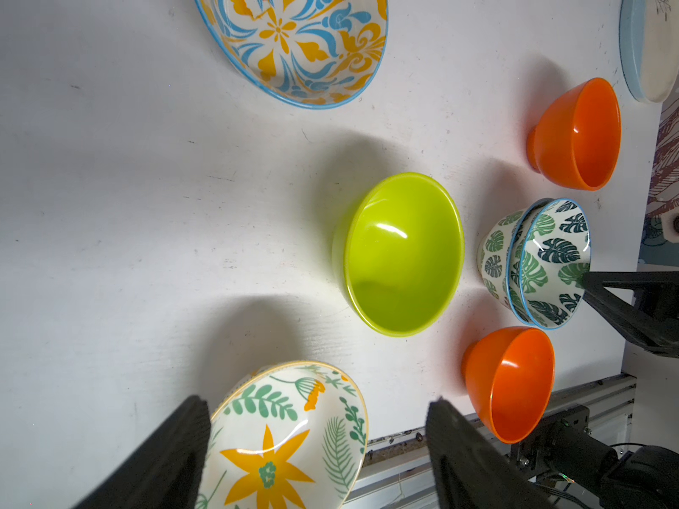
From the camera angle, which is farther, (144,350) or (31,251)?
(144,350)

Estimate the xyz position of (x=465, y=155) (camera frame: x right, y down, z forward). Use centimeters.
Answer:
(13.3, -9.9, 31.2)

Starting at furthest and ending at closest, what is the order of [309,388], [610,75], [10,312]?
[610,75] → [309,388] → [10,312]

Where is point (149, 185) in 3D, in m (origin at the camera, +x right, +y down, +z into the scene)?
(-0.121, -0.041, 0.172)

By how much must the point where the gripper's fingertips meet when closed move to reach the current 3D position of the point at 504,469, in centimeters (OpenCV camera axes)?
(4.4, -0.2, -2.7)

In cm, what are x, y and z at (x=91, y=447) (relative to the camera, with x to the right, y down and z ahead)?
(-15.7, 11.4, 17.1)

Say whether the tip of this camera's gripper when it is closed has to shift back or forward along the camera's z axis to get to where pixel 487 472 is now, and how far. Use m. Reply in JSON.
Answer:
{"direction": "back", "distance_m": 0.028}

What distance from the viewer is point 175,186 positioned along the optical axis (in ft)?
0.590

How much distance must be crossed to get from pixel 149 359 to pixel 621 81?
0.706 meters

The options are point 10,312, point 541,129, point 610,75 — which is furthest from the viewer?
point 610,75

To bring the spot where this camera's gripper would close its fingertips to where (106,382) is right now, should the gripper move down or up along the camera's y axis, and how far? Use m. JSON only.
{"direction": "down", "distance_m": 0.027}

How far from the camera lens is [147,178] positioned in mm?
171

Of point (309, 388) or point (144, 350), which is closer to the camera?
point (144, 350)

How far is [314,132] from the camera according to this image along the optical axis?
0.739 ft

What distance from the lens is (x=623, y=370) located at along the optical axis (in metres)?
0.636

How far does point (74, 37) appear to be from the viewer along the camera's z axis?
0.483 ft

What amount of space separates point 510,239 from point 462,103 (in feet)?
0.457

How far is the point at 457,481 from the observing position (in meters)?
0.081

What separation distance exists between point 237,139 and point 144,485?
0.186 metres

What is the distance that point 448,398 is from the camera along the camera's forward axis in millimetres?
339

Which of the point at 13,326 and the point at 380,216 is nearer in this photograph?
the point at 13,326

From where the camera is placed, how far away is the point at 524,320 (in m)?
0.290

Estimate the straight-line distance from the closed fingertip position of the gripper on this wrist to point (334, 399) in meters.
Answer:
0.140

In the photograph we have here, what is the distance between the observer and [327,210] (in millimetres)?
237

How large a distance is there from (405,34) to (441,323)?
26.8 centimetres

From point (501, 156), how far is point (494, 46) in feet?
0.362

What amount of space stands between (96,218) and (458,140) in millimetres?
318
